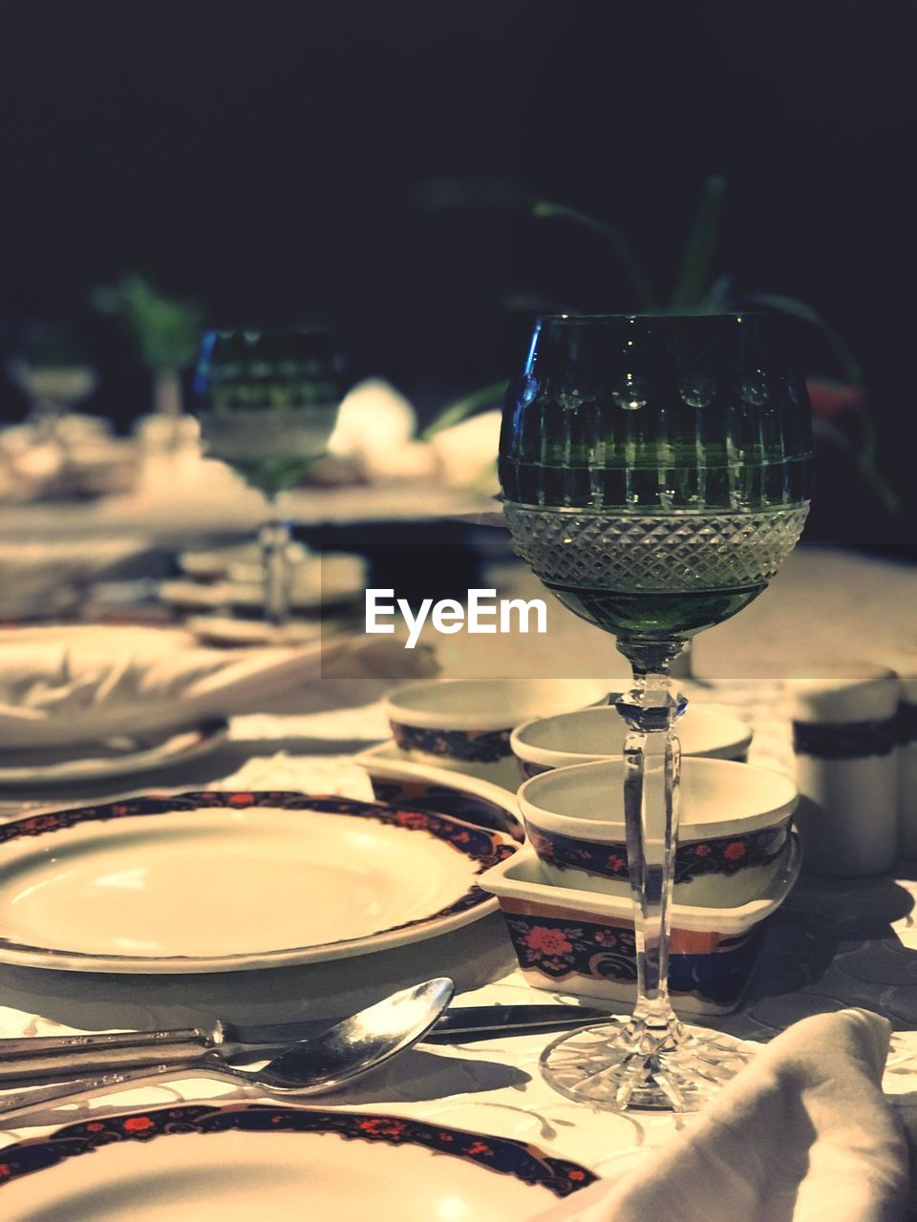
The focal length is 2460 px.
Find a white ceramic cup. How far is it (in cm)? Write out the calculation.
Location: (704, 840)
Endpoints: (526, 825), (787, 832)
Size in the image = sqrt((787 - 526)**2 + (832 - 825)**2) = 261 px
True size ~ 7.6 cm
Distance = focal length * true size / size in the image = 2460 * 7.6 / 261 = 71.6 cm
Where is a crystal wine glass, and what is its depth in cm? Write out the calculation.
Location: (653, 571)
Endpoints: (641, 1103), (659, 321)
Size in the image = sqrt((659 - 641)**2 + (1103 - 321)**2) = 782 px
True size ~ 20.4 cm
Distance = focal length * true size / size in the image = 2460 * 20.4 / 782 = 64.2 cm
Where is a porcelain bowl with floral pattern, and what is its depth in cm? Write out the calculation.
Location: (607, 937)
Endpoints: (506, 925), (758, 947)
Size in the image = sqrt((758 - 506)**2 + (947 - 925)**2) = 253 px
True size ~ 7.2 cm
Distance = focal length * true size / size in the image = 2460 * 7.2 / 253 = 70.0 cm
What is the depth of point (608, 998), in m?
0.707
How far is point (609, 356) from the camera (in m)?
0.635
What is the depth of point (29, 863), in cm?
79.8
